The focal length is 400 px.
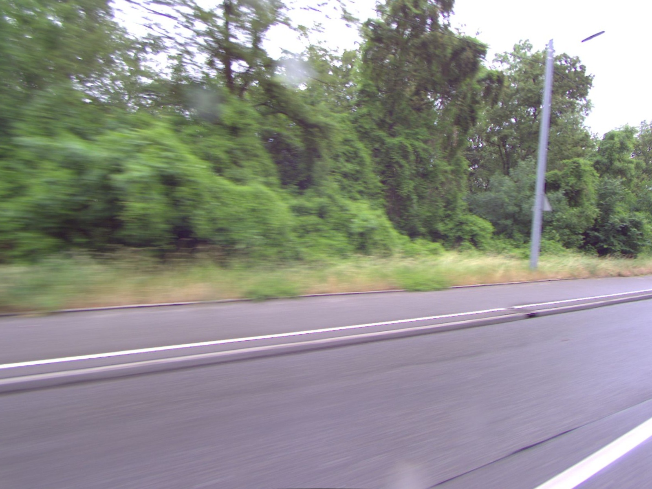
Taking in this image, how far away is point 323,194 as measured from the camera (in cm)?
1377

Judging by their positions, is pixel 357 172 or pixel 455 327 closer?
pixel 455 327

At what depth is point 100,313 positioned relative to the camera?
21.0 ft

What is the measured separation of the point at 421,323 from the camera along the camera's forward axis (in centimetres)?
706

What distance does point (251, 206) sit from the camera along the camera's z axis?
10620 millimetres

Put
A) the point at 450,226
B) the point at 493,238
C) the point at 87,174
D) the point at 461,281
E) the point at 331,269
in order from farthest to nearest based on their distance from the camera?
the point at 493,238 > the point at 450,226 > the point at 461,281 > the point at 331,269 > the point at 87,174

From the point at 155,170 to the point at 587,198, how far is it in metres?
27.7

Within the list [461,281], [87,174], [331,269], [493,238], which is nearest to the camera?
[87,174]

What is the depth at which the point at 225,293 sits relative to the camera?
8.21m

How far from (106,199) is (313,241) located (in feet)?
18.5

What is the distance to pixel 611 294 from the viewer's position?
11963mm

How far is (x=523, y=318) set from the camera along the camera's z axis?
8.29 m

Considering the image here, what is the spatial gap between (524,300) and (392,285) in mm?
3175

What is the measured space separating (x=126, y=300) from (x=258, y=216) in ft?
14.1

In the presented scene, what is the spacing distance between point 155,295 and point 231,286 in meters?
1.49

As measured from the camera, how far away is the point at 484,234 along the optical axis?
22.9 m

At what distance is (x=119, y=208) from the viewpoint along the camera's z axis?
8869 mm

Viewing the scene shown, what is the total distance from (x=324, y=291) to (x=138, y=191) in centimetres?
440

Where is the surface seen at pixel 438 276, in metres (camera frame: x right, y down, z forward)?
(3.29, 0.89, 11.72)

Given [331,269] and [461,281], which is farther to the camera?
[461,281]

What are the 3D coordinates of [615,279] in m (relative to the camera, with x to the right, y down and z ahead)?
(11.60, 1.35, 16.13)

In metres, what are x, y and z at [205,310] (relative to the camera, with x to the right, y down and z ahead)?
(-2.10, 1.10, 6.97)
